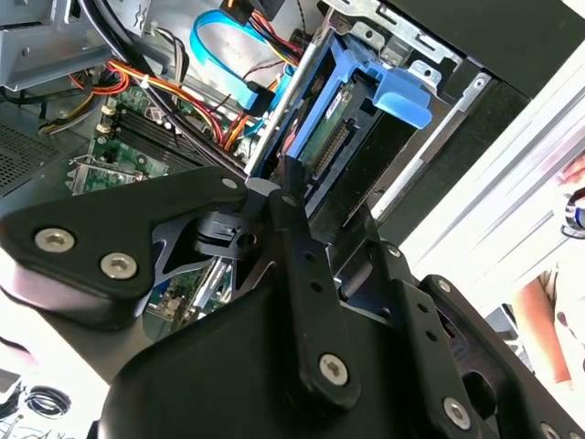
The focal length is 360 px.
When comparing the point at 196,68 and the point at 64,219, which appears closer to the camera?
the point at 64,219

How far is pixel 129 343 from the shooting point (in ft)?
0.222

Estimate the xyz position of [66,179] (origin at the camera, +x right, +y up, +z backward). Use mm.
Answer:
(-229, 38, -365)

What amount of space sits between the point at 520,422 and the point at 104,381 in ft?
0.281

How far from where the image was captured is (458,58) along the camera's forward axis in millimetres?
170

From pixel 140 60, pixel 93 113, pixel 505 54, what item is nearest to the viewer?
pixel 505 54

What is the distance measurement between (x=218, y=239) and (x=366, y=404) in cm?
6.3

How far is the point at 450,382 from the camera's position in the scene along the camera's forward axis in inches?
2.88

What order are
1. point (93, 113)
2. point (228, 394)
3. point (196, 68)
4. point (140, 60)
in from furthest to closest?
point (93, 113)
point (196, 68)
point (140, 60)
point (228, 394)

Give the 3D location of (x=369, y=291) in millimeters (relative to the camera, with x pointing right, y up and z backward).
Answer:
(25, -23, -114)

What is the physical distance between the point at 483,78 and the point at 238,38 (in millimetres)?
230

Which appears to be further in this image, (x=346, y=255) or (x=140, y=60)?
(x=140, y=60)

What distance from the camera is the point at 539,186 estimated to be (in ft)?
1.244

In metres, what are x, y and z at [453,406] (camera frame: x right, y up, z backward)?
(0.031, -0.036, -0.068)

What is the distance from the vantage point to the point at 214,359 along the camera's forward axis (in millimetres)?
63

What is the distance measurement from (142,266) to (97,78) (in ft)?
1.047

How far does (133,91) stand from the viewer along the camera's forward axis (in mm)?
343

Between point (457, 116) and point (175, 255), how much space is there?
0.157 m

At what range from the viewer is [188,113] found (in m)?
0.340

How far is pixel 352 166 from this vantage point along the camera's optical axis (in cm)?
13.0

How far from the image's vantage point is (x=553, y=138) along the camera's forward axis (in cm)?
35.2

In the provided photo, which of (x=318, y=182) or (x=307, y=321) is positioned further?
(x=318, y=182)

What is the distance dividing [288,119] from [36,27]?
0.161m
